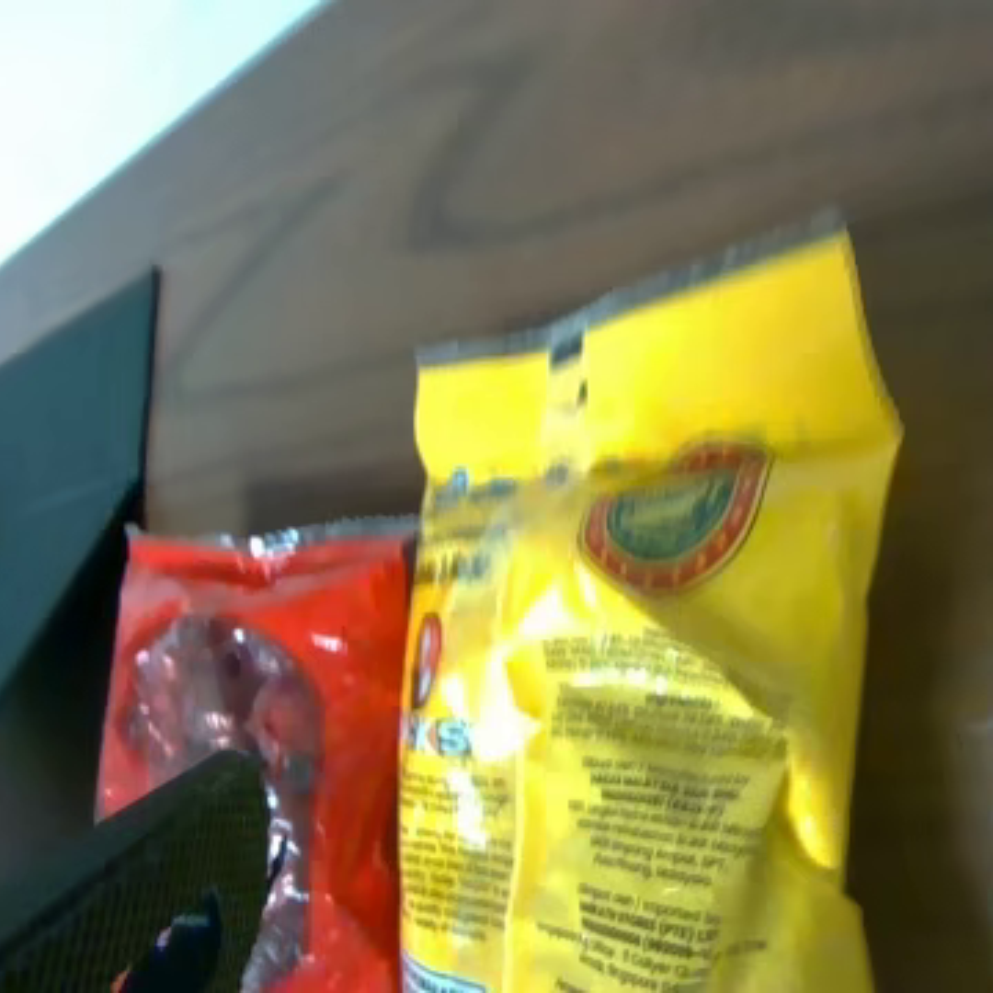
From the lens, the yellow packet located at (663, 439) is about 134mm away.
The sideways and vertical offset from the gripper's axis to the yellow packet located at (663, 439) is 5mm right and 22mm up.
